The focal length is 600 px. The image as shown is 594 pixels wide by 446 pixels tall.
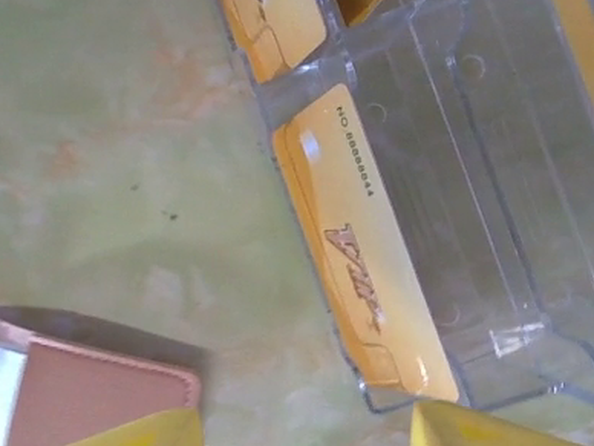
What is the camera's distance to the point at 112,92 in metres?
0.204

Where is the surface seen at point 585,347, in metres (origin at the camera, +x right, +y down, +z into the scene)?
(0.095, 0.041, 0.196)

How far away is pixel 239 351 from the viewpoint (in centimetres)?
20.3

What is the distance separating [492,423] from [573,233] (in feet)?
0.433

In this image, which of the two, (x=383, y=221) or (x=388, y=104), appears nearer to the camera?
(x=383, y=221)

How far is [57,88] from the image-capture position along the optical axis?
0.205m

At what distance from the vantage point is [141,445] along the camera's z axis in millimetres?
79

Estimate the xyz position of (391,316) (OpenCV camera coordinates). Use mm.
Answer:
(26, 26, 166)

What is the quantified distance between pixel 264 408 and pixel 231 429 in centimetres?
1.3

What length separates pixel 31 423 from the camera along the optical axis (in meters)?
0.205

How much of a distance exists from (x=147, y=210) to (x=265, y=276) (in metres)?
0.046

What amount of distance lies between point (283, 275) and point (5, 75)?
0.120 metres

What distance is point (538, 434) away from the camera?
0.258 feet

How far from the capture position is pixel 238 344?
0.665ft

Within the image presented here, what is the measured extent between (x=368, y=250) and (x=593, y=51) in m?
0.074

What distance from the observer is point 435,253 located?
198 mm

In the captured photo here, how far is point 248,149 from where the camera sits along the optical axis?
0.201m

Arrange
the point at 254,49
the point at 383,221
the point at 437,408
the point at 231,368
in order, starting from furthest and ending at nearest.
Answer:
the point at 231,368, the point at 254,49, the point at 383,221, the point at 437,408

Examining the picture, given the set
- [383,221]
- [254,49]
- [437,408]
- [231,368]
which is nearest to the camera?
[437,408]

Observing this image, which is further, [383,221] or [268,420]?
[268,420]

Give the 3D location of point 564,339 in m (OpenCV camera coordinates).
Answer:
(0.088, 0.038, 0.197)

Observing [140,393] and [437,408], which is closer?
[437,408]

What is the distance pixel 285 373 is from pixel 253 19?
115mm
